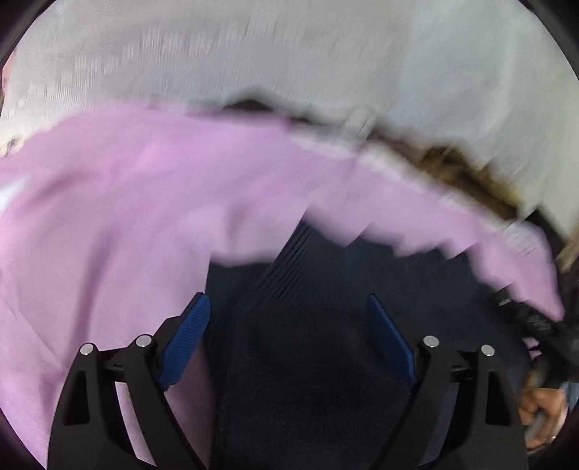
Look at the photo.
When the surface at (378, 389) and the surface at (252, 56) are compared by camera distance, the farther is the surface at (252, 56).
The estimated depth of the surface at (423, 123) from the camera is 343 mm.
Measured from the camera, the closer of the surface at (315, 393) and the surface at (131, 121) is the surface at (315, 393).
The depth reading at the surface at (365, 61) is 296 mm.
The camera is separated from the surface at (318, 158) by 261 mm.
